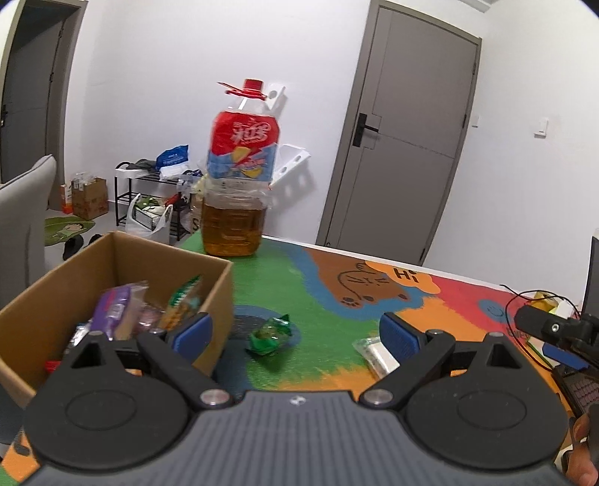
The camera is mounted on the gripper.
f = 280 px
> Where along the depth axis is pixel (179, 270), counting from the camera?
Looks like 267 millimetres.
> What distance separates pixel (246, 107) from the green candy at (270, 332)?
The distance is about 316 millimetres.
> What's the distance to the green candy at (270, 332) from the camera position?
I'd say 279 millimetres.
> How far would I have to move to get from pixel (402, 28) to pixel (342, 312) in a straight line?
About 1962 millimetres, straight-line.
